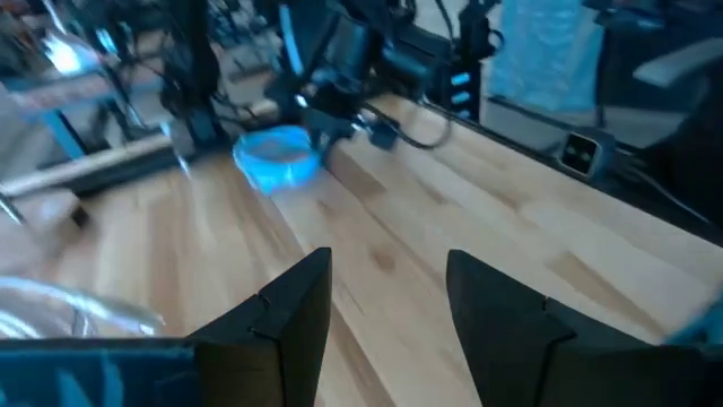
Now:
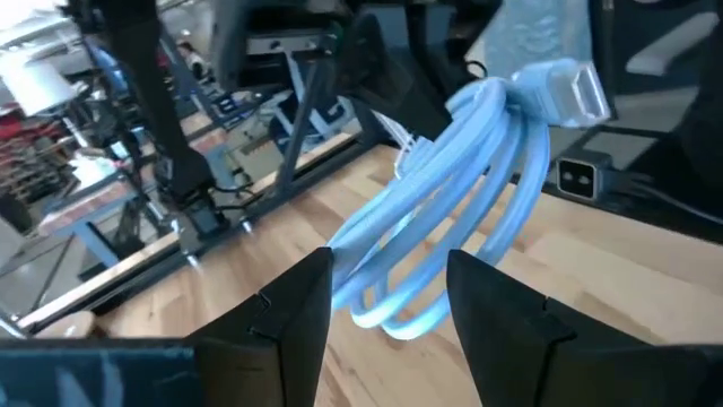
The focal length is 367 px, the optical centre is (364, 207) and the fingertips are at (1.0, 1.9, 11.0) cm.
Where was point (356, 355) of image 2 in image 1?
[348, 267]
